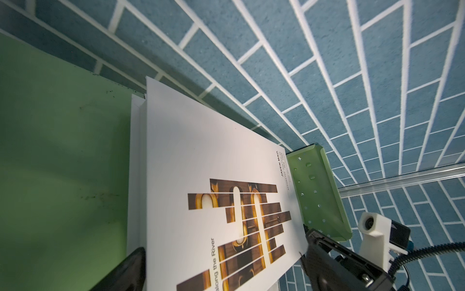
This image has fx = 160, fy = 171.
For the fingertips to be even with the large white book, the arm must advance 4.5 centimeters.
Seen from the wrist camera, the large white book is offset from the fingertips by 1.1 centimeters left.
